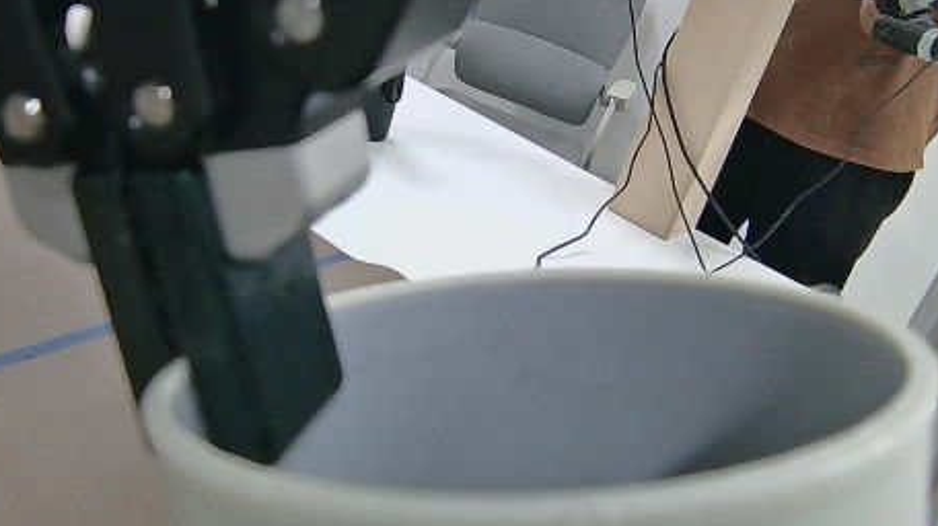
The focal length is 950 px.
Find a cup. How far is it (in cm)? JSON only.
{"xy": [591, 504], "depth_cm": 9.2}
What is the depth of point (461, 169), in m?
1.247
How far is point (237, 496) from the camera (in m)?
0.101
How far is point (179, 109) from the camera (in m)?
0.110
